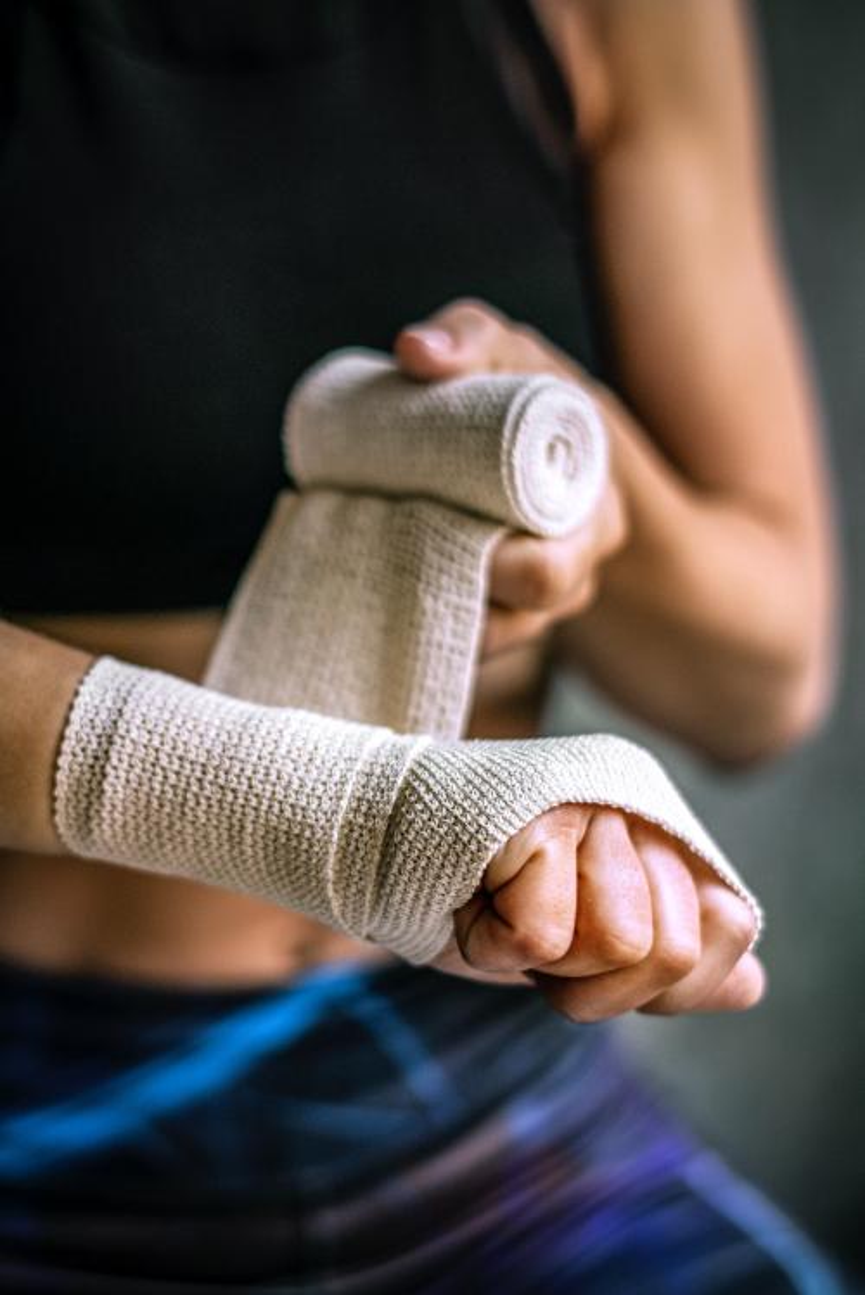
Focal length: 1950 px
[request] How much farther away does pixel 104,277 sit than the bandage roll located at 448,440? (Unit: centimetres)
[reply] 8
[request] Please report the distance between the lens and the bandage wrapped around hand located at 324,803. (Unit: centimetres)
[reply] 45
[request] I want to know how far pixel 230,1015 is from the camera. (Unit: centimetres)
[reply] 64
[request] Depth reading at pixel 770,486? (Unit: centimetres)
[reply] 72
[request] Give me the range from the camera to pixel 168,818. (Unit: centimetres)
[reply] 47
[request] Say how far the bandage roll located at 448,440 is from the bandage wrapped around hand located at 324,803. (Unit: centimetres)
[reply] 12
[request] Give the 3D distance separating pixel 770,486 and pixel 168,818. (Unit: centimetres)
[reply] 33
